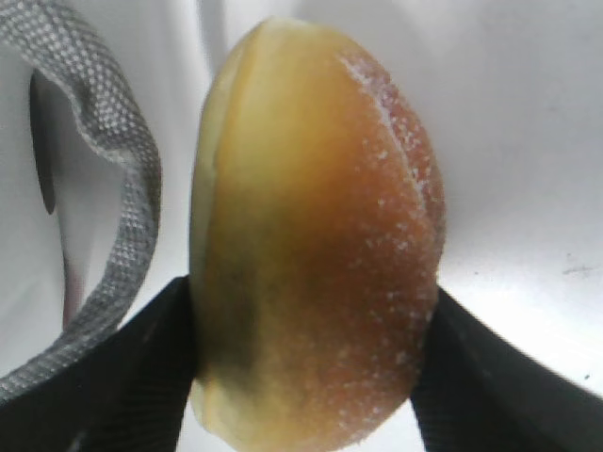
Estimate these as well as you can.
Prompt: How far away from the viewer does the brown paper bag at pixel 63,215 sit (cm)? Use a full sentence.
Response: The camera can't see the brown paper bag from here.

Prompt: How far from the surface at 276,135 is the bread at pixel 320,255 (cm)? Use a full sentence.
Response: The bread at pixel 320,255 and the surface at 276,135 sit about 2.3 cm from each other.

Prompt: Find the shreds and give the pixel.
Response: This photo doesn't show any shreds.

